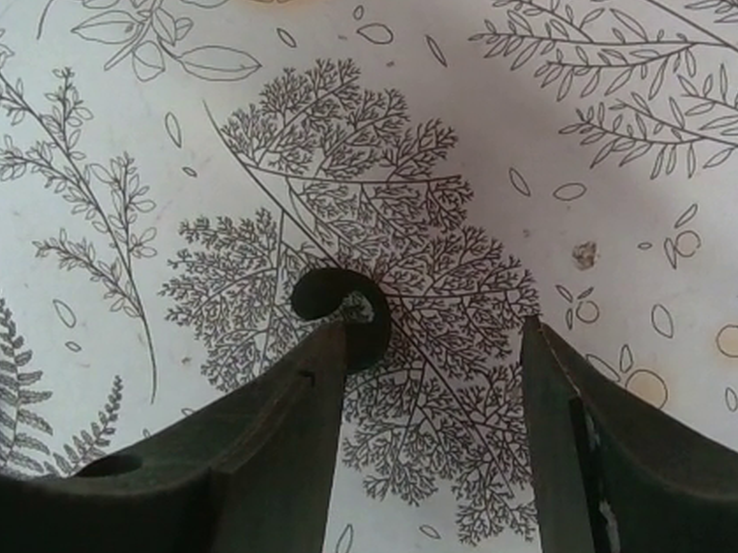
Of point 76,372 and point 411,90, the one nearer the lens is point 411,90.
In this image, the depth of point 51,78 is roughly 0.184 meters.
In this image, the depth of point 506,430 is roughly 0.175 meters.
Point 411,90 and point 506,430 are 0.088 meters apart.
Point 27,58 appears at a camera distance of 0.184 meters.
